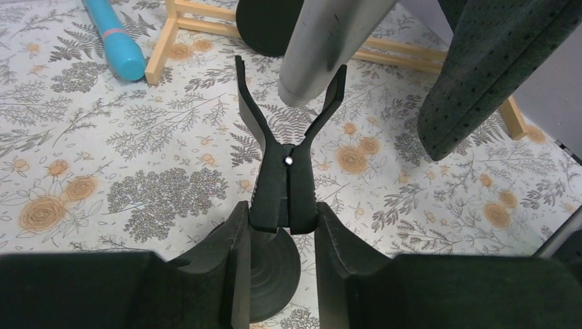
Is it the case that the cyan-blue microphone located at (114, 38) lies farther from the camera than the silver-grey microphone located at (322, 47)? Yes.
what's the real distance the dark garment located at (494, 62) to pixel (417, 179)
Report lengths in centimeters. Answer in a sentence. The direct distance between the dark garment located at (494, 62) and pixel (417, 179) works out to 18.1 cm.
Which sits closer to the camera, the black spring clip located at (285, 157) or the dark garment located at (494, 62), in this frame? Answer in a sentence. Measured from the camera, the closer of the black spring clip located at (285, 157) and the dark garment located at (494, 62) is the black spring clip.
